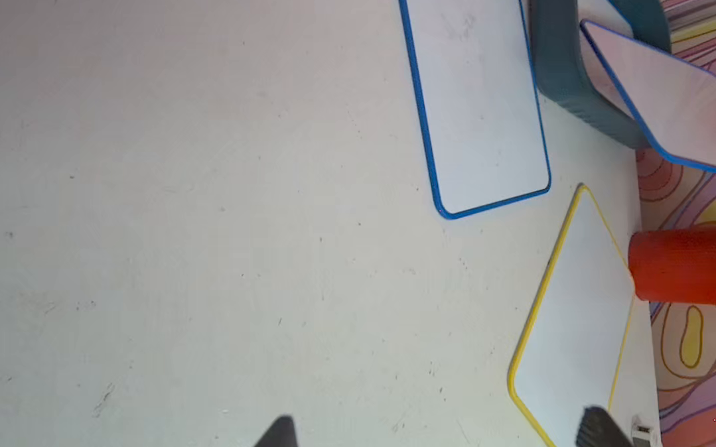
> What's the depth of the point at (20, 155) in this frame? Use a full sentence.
From the viewpoint of this photo, the point at (20, 155) is 23.5 cm away.
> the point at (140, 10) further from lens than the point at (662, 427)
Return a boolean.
False
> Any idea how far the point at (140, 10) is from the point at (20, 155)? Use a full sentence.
distance from the point at (140, 10) to the point at (20, 155) is roughly 9.7 cm
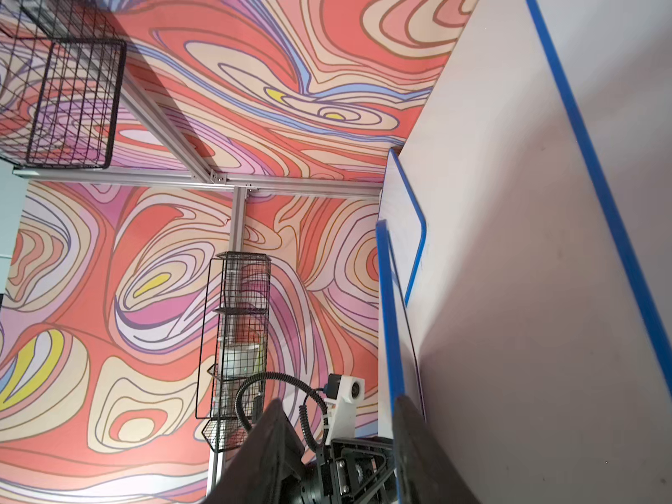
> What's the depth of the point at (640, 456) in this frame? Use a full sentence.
From the viewpoint of this photo, the point at (640, 456) is 11.7 cm away.
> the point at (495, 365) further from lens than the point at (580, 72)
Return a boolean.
True
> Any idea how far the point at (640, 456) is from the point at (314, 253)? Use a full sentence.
distance from the point at (640, 456) to the point at (314, 253) is roughly 68.8 cm
